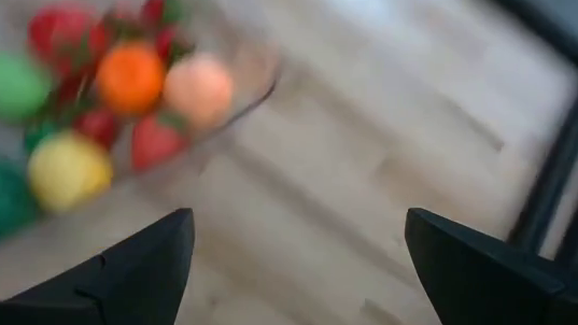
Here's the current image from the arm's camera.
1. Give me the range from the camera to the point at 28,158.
244 millimeters
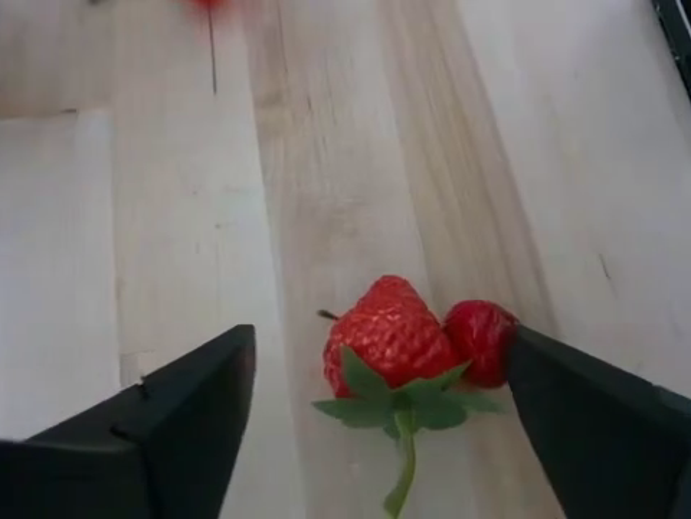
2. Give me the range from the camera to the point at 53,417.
124 millimeters
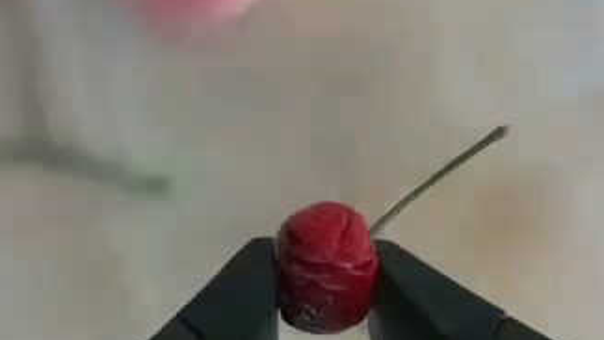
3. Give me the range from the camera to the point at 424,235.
126 millimeters
